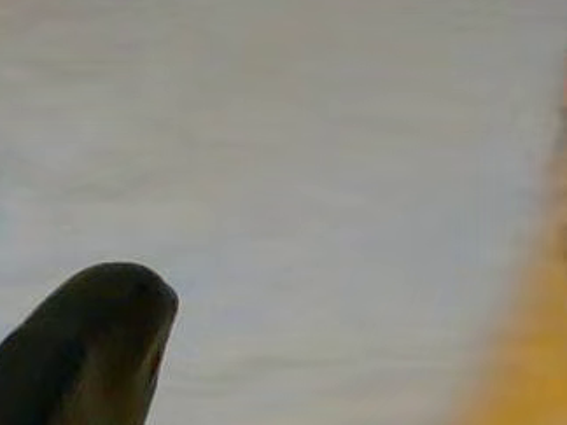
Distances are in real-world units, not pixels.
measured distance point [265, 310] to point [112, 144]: 8.3 inches.
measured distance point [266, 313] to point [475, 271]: 4.1 inches.
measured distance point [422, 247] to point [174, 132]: 8.4 inches.
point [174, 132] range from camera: 19.6 inches.
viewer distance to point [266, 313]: 12.8 inches.
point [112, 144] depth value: 19.2 inches.
